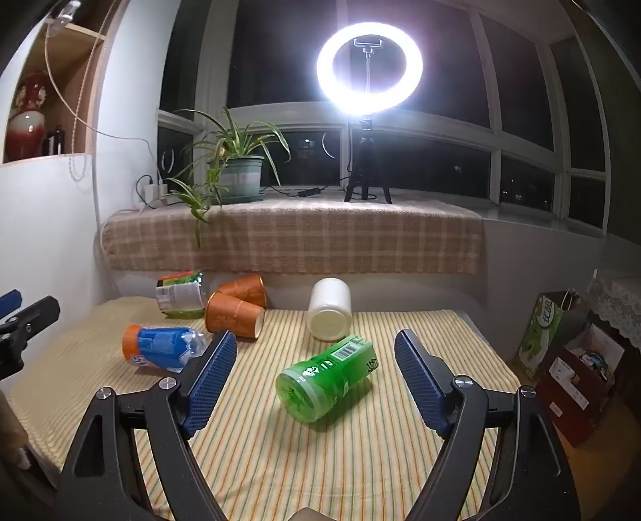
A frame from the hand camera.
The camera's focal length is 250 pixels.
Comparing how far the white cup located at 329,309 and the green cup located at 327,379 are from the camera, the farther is the white cup.
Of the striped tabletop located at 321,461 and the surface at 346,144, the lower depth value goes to the striped tabletop located at 321,461.
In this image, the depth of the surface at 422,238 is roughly 45.1 cm.
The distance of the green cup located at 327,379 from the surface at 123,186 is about 75.2 cm.
